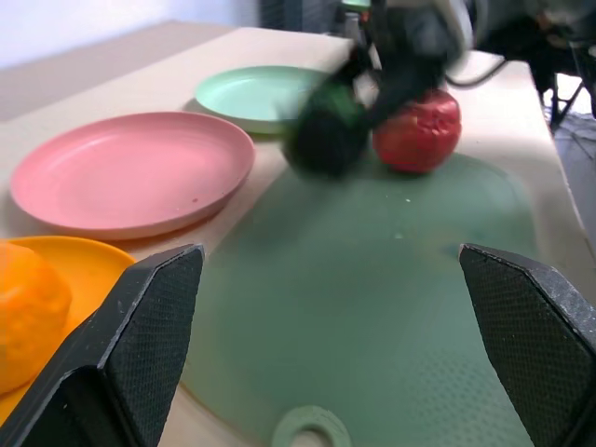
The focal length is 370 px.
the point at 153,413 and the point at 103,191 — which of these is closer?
the point at 153,413

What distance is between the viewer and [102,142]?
1.210ft

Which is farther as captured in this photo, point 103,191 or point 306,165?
point 103,191

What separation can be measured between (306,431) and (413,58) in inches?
8.54

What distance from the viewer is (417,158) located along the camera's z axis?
1.035 feet

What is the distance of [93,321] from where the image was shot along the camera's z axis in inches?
2.48

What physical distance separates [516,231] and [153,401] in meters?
0.289

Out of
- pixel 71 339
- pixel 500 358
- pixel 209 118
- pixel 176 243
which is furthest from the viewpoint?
pixel 209 118

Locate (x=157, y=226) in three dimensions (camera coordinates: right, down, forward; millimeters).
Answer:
(-98, 1, 256)

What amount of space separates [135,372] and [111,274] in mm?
188

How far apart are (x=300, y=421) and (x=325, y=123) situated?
151mm

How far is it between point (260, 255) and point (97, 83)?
0.456 metres

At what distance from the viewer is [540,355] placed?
68 mm

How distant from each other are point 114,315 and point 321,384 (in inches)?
5.51

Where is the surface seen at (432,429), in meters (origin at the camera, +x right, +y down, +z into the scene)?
(0.061, 0.092, 0.165)

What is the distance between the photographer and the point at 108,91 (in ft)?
1.675

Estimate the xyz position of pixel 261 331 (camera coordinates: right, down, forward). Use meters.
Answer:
(-0.021, 0.059, 0.205)

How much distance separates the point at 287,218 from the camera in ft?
0.942

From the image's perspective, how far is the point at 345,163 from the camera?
21.2cm

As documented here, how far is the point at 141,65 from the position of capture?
1.993 feet

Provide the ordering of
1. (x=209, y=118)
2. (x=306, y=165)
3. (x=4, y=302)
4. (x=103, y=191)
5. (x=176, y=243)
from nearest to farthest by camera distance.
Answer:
(x=4, y=302) → (x=306, y=165) → (x=176, y=243) → (x=103, y=191) → (x=209, y=118)

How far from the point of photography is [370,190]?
318 millimetres

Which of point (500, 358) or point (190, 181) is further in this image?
point (190, 181)
